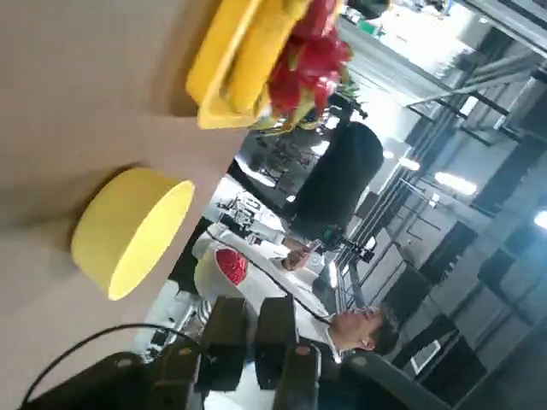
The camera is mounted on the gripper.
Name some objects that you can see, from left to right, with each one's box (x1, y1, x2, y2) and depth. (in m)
yellow bowl: [71, 168, 194, 301]; 0.234 m
yellow plastic basket: [186, 0, 311, 128]; 0.322 m
black office chair: [228, 122, 384, 240]; 1.205 m

